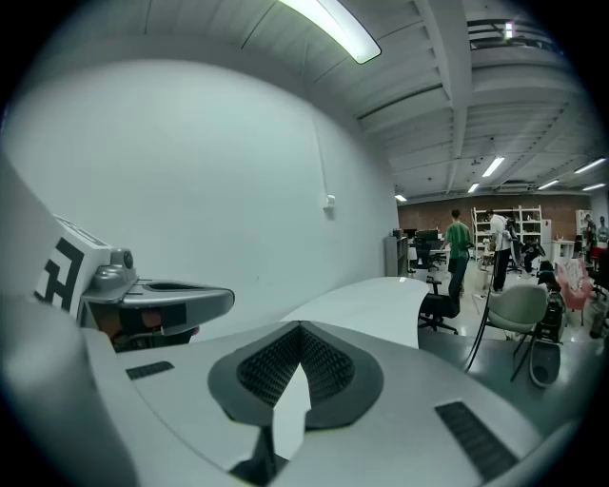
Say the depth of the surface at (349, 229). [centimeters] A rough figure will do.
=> 107 centimeters, roughly.
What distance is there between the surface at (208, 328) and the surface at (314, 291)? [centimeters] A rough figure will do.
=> They're about 57 centimeters apart.
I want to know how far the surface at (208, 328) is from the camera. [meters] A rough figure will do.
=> The surface at (208, 328) sits about 0.46 meters away.
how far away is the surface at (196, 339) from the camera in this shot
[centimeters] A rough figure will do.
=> Somewhere near 42 centimeters.
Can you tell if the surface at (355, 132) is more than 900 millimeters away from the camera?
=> Yes
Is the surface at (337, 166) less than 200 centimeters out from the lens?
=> Yes
